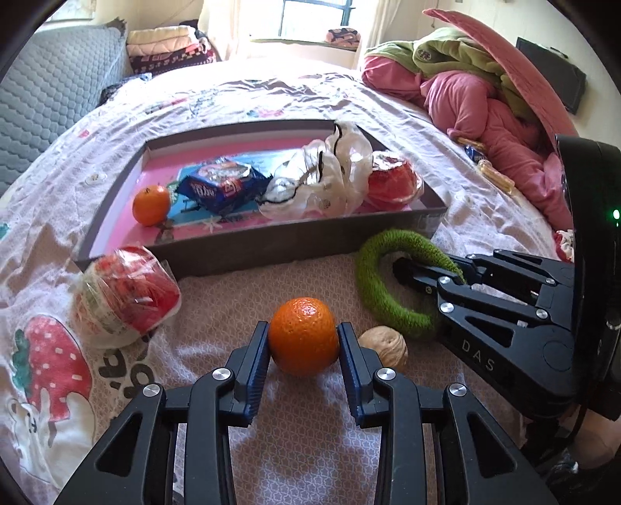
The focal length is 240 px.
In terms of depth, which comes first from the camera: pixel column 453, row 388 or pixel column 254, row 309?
pixel column 453, row 388
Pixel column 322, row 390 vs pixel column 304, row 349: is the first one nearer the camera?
No.
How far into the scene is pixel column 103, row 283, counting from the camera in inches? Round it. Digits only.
3
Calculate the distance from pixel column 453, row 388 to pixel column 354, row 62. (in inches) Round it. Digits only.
126
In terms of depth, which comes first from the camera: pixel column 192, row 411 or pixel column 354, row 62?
pixel column 192, row 411
